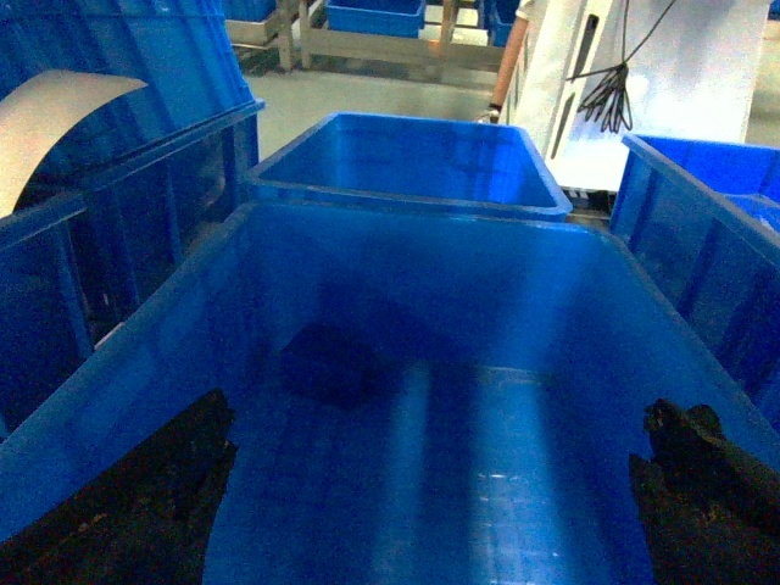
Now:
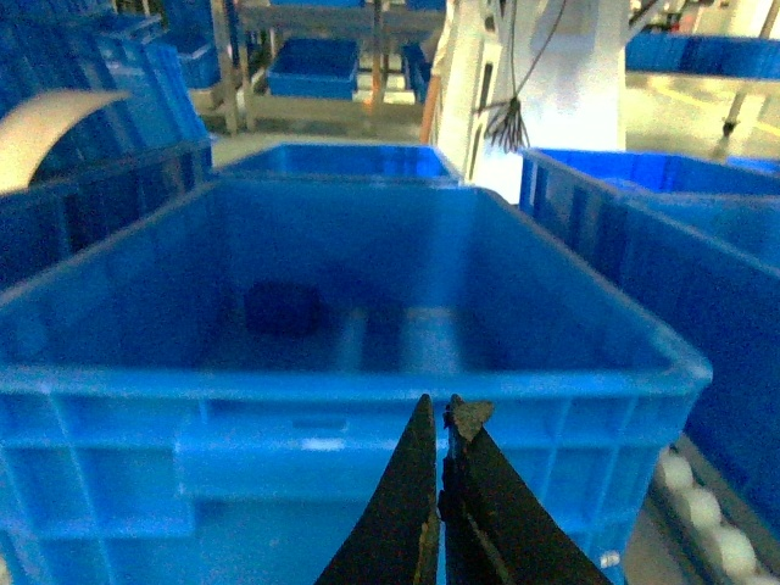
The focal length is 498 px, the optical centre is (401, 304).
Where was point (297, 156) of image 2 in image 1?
[355, 129]
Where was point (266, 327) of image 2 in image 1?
[305, 391]
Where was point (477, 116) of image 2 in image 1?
[570, 82]
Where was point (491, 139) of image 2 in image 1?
[586, 113]
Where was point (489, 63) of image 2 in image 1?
[594, 15]
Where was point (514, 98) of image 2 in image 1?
[622, 64]
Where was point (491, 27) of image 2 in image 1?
out of view
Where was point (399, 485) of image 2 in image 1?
on the gripper
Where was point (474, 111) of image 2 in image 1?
[568, 76]
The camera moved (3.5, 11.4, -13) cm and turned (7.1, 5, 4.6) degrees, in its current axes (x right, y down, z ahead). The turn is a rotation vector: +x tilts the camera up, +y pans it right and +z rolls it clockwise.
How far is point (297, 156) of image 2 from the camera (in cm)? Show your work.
Match in image 1: (355, 129)
Lens distortion: small
Without the rotation = (355, 129) rotated by (-7.1, -5, -4.6) degrees = (302, 200)
Shift in y = 200 - 156 = 44 px
Pixels from centre = 200 - 304 = -104 px
Depth = (focal length * move down - pixels from centre * move ahead) / shift = (498 * 11.4 - (-104) * (-13)) / 44 = (5677.2 - 1352) / 44 = 4325.2 / 44 = 98.3 cm
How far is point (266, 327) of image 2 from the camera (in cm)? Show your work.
Match in image 1: (305, 391)
Lens distortion: small
Without the rotation = (305, 391) rotated by (-7.1, -5, -4.6) degrees = (266, 469)
Shift in y = 469 - 327 = 142 px
Pixels from centre = 469 - 304 = 165 px
Depth = (focal length * move down - pixels from centre * move ahead) / shift = (498 * 11.4 - 165 * (-13)) / 142 = (5677.2 - (-2145)) / 142 = 7822.2 / 142 = 55.1 cm
